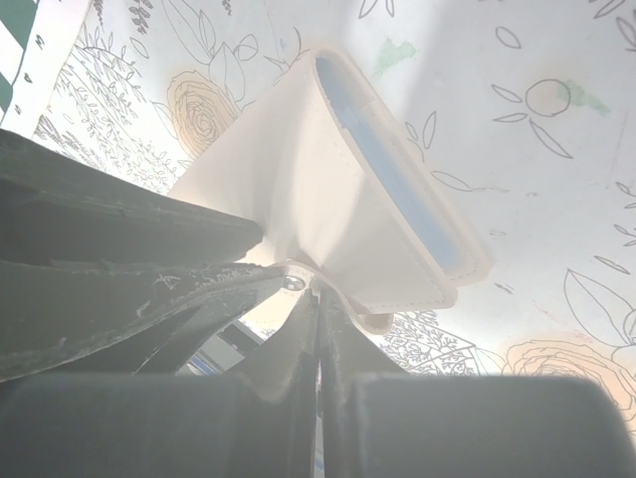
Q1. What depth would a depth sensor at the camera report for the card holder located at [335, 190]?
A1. The depth is 11.7 centimetres.

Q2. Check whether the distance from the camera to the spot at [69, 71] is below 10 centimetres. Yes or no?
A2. No.

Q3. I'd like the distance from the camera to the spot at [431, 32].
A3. Estimated at 9.5 centimetres.

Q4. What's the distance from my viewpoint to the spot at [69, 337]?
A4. Around 6.8 centimetres.

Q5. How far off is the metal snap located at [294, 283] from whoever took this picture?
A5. Roughly 14.7 centimetres.

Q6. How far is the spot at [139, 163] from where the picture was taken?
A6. 20.3 centimetres.

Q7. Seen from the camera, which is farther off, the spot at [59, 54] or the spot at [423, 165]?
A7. The spot at [59, 54], by depth.

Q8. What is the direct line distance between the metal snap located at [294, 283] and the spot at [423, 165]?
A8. ~5.9 centimetres

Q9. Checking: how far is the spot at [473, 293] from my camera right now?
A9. About 13.0 centimetres from the camera.

